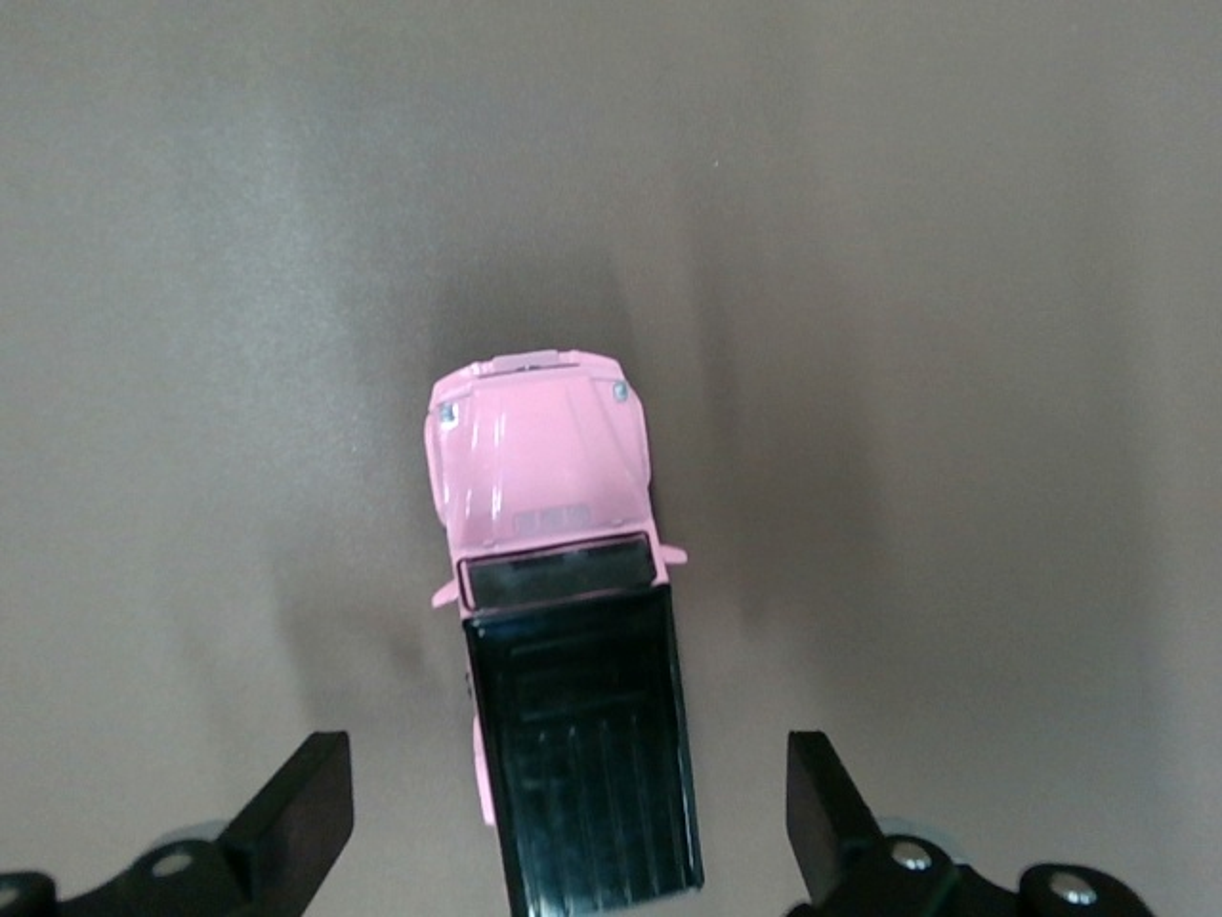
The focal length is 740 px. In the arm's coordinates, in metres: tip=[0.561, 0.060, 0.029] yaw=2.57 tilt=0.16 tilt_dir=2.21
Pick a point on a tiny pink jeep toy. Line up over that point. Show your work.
Tiny pink jeep toy: at (562, 631)
Going straight down, the gripper lands at: (570, 746)
Gap right in the picture ≈ -0.002 m
Gap up in the picture ≈ 0.031 m
Picture right, in the arm's axes = (cos(yaw), sin(yaw)) = (cos(2.57), sin(2.57)) = (-0.841, 0.541)
Picture up, in the arm's axes = (-sin(yaw), cos(yaw)) = (-0.541, -0.841)
Move = gap right * picture right + gap up * picture up = -0.002 * (-0.841, 0.541) + 0.031 * (-0.541, -0.841) = (-0.015, -0.027) m
New position = tip + move = (0.561, 0.060) + (-0.015, -0.027) = (0.546, 0.033) m
Length of the move = sqrt((-0.015)^2 + (-0.027)^2) = 0.031 m
Lined up already (within 0.02 m)? 0.031 >= 0.02, so no
